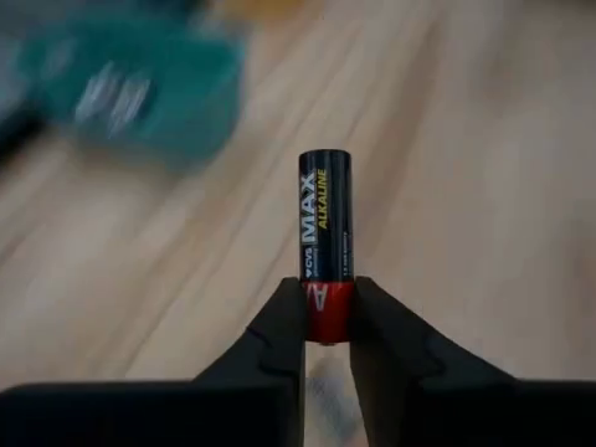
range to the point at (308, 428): 18.4 cm
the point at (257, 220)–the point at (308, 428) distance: 12.4 cm
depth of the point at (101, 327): 21.2 cm
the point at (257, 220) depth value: 25.6 cm
